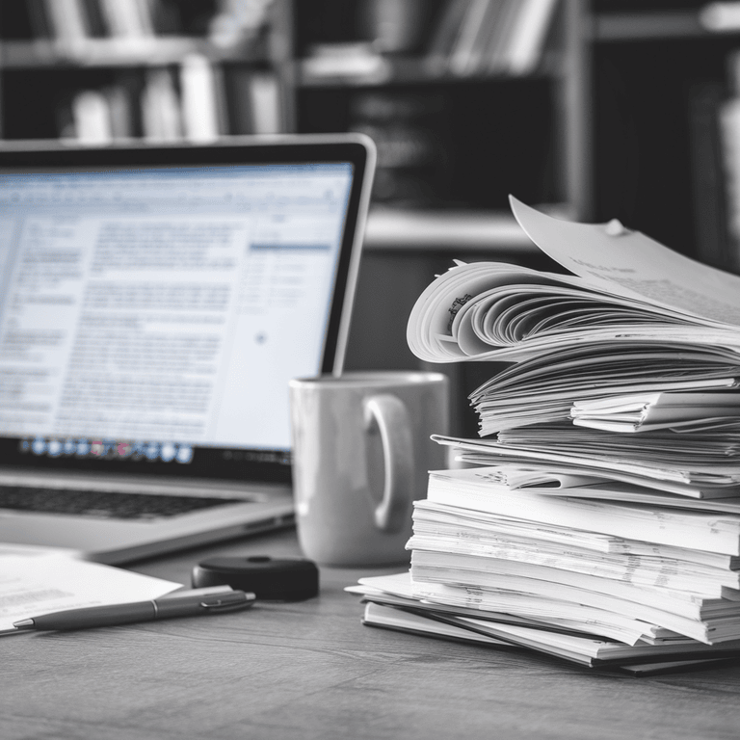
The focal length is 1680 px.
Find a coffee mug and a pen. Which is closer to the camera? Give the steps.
Coffee mug: at (363, 462), depth ≈ 100.0 cm
Pen: at (141, 610), depth ≈ 89.1 cm
Comparison: 89.1 < 100.0
Closer to the camera: pen
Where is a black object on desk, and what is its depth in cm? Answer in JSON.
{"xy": [260, 576], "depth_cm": 93.9}
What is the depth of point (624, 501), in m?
0.806
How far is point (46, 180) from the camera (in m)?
1.282
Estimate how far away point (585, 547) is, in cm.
80.7
